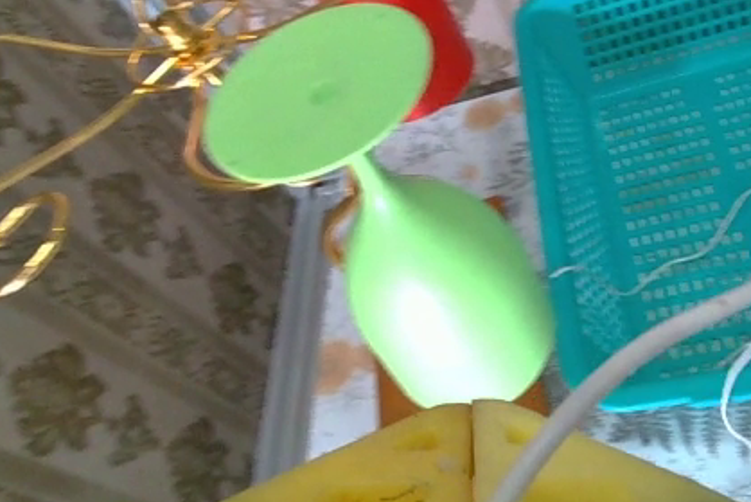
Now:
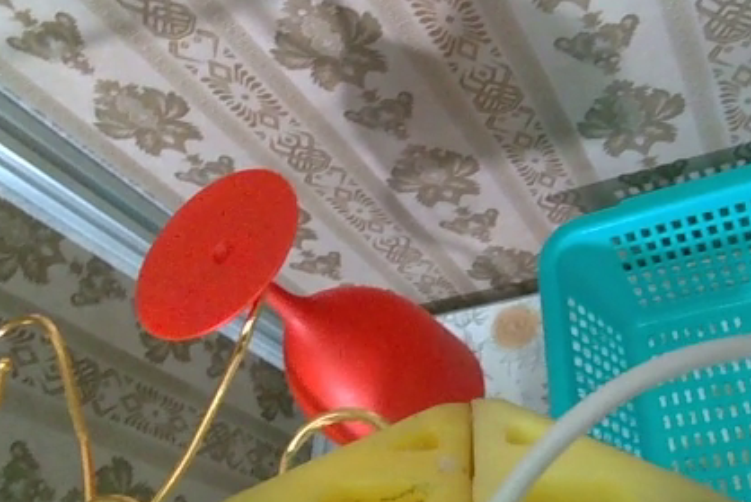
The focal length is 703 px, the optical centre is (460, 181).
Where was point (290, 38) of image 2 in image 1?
out of view
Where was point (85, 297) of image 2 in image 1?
[108, 30]
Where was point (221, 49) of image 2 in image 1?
out of view
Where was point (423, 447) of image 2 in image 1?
on the gripper
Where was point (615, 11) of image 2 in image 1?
out of view
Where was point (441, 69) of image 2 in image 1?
out of view
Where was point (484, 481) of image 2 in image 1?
on the gripper
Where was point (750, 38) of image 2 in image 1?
out of view
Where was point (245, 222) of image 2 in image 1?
out of view
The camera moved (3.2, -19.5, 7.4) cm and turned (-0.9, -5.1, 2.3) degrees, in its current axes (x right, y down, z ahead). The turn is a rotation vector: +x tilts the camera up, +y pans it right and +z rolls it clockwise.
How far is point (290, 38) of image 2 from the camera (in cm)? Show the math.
In image 1: out of view, so can't triangulate
Estimated depth: about 39.9 cm
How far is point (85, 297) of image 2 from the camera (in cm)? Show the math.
In image 1: (108, 30)
Lens distortion: small
Without the rotation = (108, 30) rotated by (0.9, 5.1, -2.3) degrees = (176, 37)
Shift in y = 37 - 297 = -260 px
Pixels from centre = 37 - 181 = -144 px
Depth = (focal length * move down - pixels from centre * move ahead) / shift = (703 * (-19.5) - (-144) * 7.4) / (-260) = (-13708.5 - (-1065.6)) / (-260) = -12642.9 / (-260) = 48.6 cm
